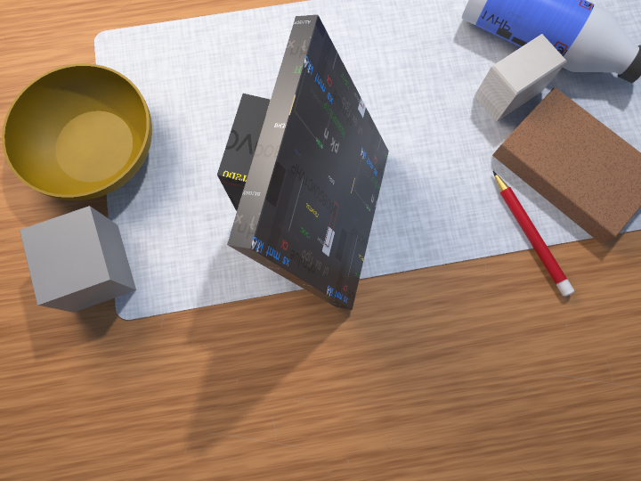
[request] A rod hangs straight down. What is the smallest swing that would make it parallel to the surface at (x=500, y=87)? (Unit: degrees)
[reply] 0
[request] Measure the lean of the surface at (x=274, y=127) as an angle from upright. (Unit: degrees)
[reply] 68
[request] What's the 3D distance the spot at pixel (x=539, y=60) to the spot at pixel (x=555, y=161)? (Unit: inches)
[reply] 3.4
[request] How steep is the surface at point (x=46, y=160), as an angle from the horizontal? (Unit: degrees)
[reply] 33
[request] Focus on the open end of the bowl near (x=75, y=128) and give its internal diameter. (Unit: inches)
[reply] 4.7
